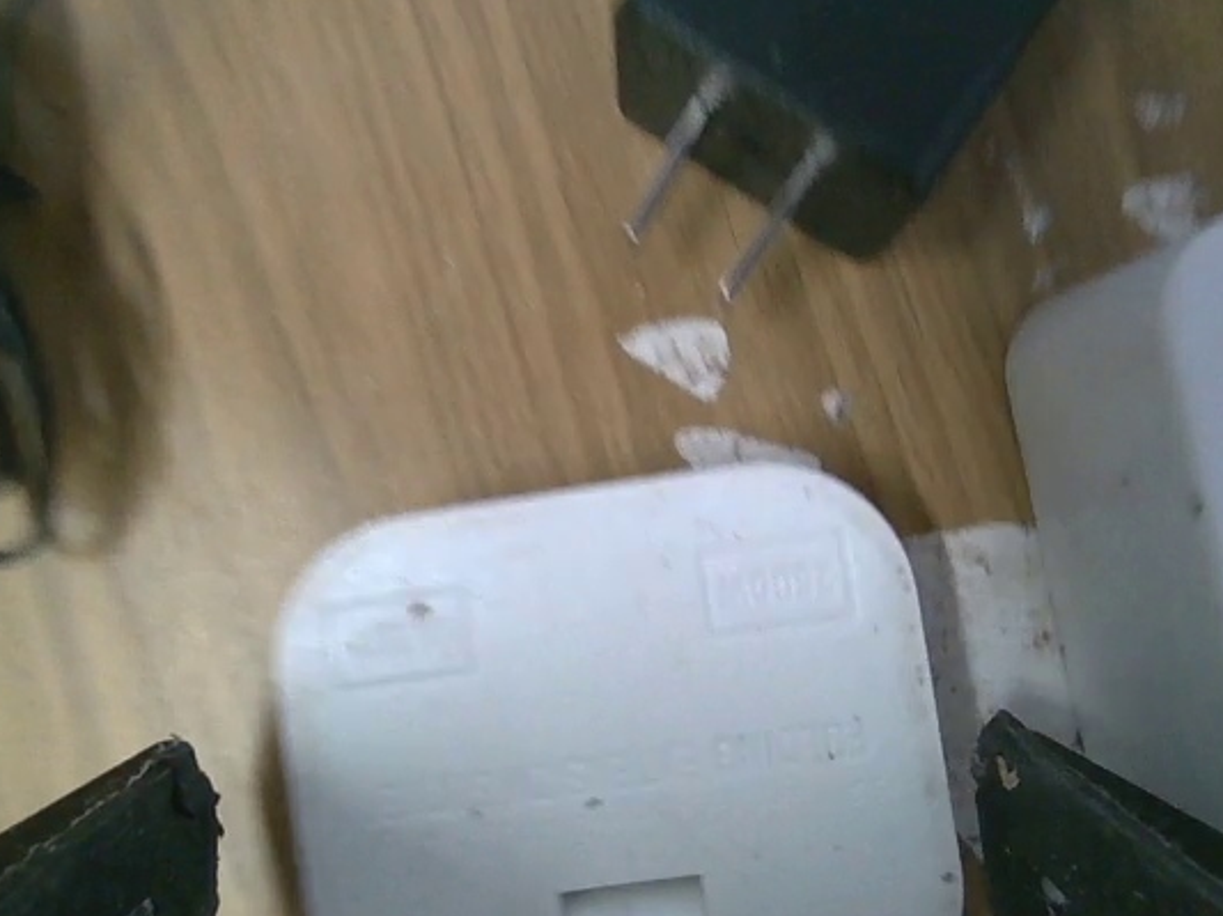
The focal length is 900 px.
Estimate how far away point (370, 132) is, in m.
0.109
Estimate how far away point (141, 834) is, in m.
0.079
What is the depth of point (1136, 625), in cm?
8.6
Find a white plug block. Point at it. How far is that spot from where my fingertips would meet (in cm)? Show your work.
Where the fingertips would meet: pixel (597, 787), depth ≈ 9.6 cm
White plug block: pixel (613, 749), depth ≈ 8.8 cm
Forward = object depth - fingertip depth = 8.8 - 9.6 = -0.8 cm
Right of the fingertips ≈ 0.2 cm
Down from the fingertips ≈ -0.6 cm
Straight-line distance = √(forward² + right² + down²) = √((-0.8)² + 0.2² + (-0.6)²) = 1.0 cm
